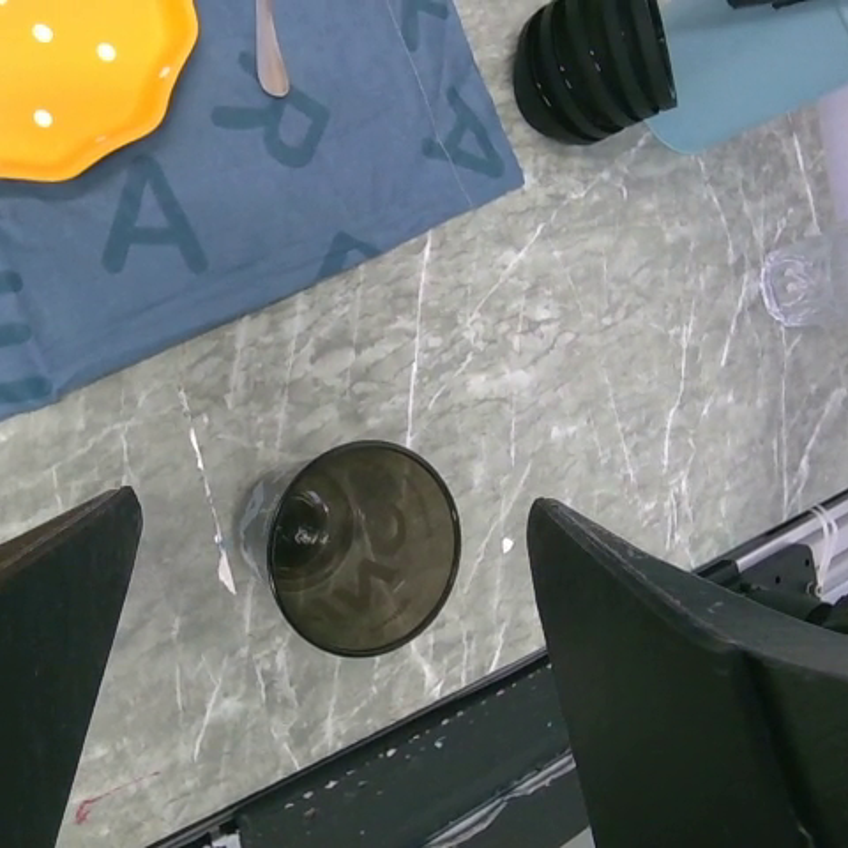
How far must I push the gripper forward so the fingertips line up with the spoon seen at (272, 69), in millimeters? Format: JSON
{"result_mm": 298}
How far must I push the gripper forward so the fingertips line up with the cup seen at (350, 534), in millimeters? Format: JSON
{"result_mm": 104}
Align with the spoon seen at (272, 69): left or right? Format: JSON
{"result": "left"}
